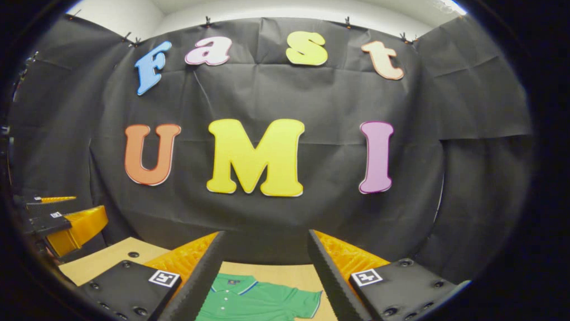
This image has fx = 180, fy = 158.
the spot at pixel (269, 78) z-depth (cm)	68.7
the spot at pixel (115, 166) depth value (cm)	54.7
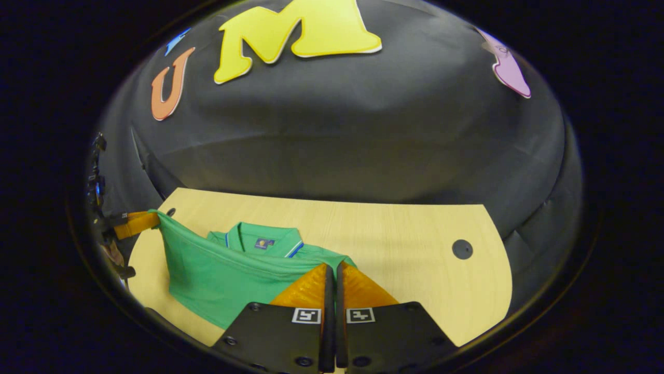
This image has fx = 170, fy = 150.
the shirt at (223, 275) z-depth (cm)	21.2
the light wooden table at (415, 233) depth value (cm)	30.1
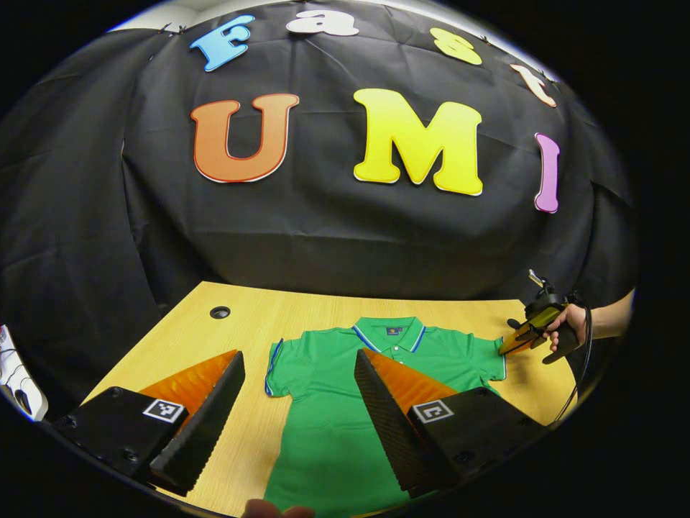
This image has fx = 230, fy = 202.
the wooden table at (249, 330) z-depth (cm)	44.1
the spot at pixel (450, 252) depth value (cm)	58.6
